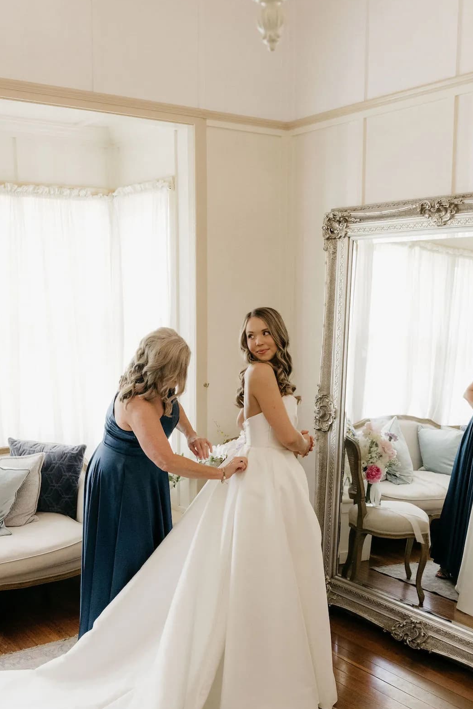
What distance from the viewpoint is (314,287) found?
14.5 ft

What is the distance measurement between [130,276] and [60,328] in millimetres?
576

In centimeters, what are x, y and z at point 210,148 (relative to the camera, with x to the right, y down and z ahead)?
(-15, -116, 433)

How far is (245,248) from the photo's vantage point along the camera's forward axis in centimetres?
447

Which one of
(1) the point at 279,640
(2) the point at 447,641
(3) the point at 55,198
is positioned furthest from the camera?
(3) the point at 55,198

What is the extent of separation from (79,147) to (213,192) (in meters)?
1.28

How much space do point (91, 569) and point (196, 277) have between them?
180 centimetres

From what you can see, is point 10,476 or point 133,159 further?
point 133,159

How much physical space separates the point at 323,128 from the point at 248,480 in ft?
7.30

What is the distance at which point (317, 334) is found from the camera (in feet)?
14.4

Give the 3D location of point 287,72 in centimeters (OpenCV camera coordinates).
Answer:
(30, -166, 451)

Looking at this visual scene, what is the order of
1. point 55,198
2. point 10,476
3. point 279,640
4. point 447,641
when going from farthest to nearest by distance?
point 55,198, point 10,476, point 447,641, point 279,640

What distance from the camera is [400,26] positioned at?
375cm

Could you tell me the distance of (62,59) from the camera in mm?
3747

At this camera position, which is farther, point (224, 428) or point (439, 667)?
point (224, 428)

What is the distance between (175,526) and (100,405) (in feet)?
7.32

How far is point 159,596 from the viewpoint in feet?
9.74

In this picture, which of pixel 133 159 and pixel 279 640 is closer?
pixel 279 640

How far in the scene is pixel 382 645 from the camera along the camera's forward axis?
3667 millimetres

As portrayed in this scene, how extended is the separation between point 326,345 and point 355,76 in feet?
4.66

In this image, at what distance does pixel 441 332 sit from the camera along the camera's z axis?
343 cm

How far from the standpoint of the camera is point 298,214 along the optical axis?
4529mm

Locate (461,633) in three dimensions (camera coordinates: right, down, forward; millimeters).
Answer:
(1017, 1261, 3350)
